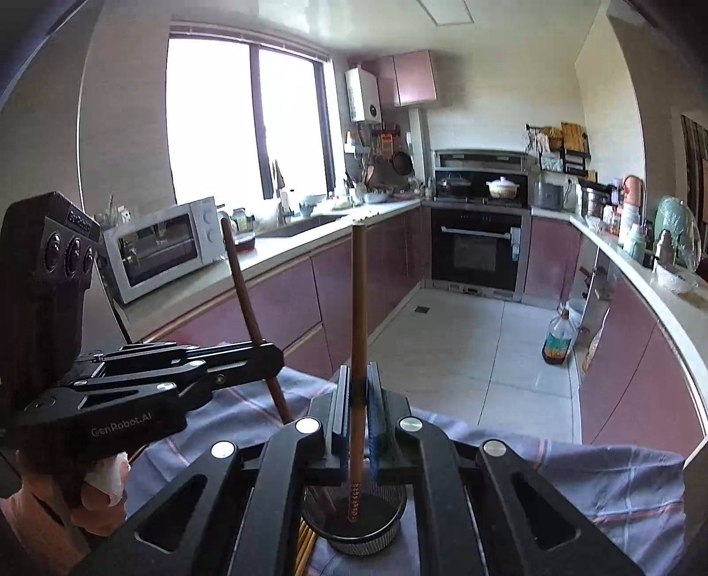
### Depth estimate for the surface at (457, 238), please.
around 206.8 centimeters

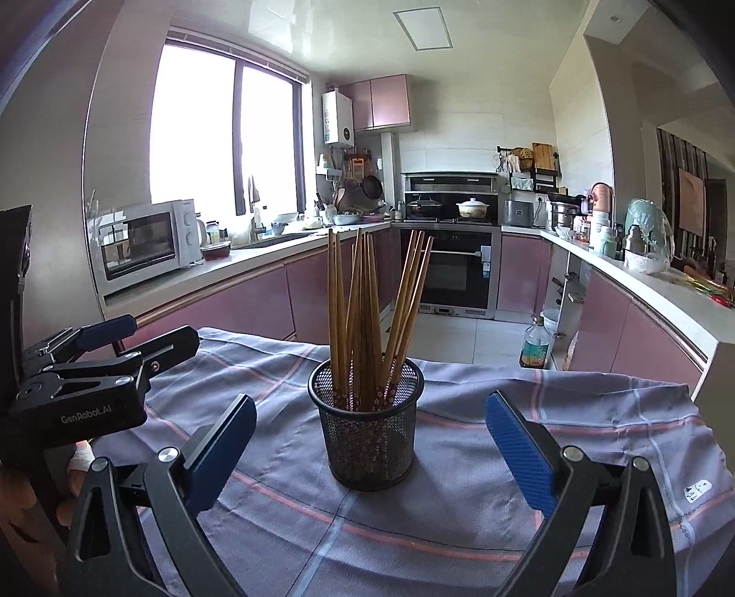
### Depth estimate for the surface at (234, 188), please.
around 154.5 centimeters

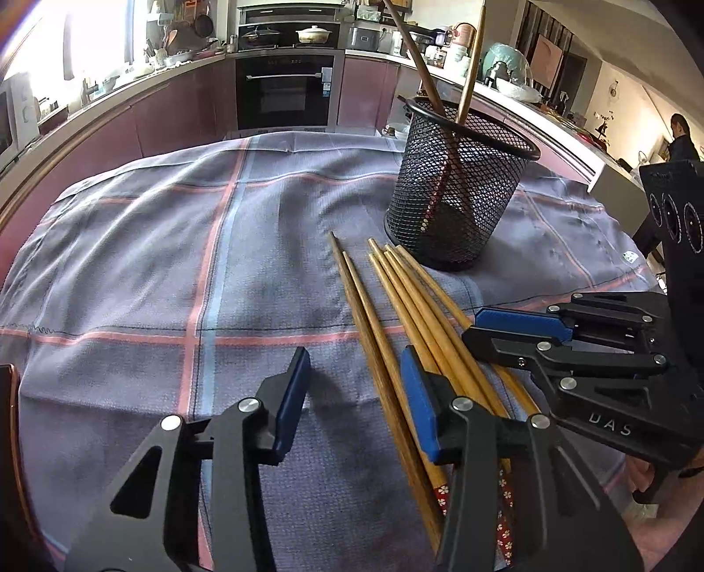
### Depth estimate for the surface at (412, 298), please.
around 15.5 centimeters

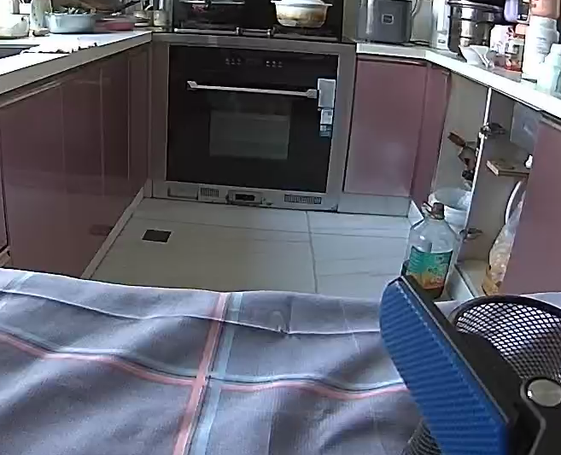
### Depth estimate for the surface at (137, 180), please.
around 229.1 centimeters

